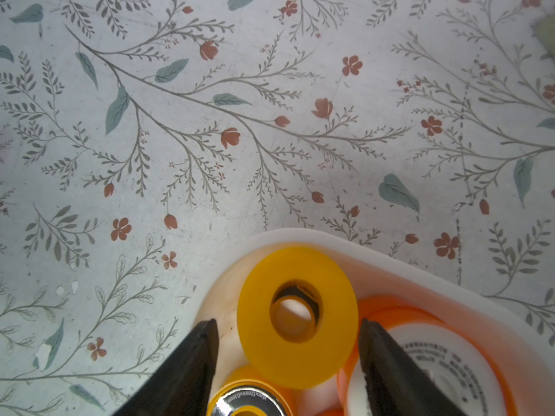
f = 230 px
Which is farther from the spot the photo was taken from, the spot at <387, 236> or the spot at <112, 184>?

spot at <112, 184>

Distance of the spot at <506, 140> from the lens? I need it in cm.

16.1

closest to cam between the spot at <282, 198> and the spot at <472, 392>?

spot at <472, 392>

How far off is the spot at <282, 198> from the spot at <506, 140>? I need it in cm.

16.8

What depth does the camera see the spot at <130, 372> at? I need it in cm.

17.3

